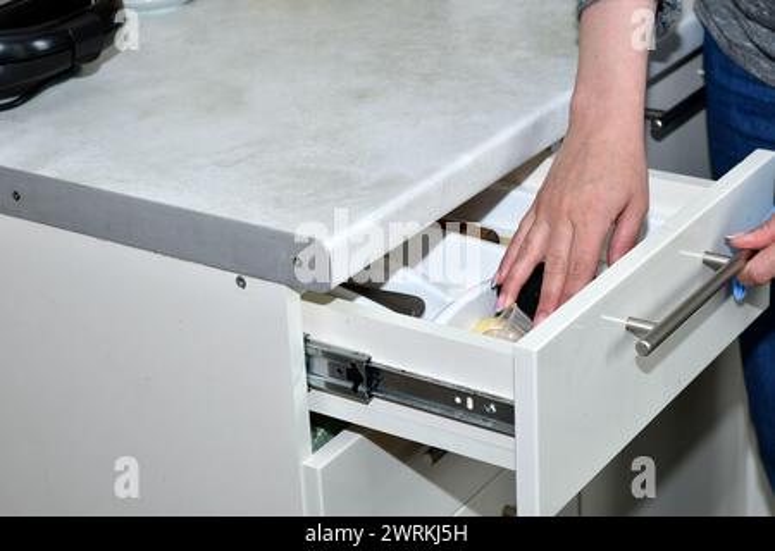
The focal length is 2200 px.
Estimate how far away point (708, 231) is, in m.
1.990
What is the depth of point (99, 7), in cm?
219.0
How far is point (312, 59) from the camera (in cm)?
223.9
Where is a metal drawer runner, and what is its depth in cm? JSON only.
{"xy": [402, 388], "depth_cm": 187.3}
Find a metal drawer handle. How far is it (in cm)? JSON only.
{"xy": [688, 305], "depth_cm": 190.2}
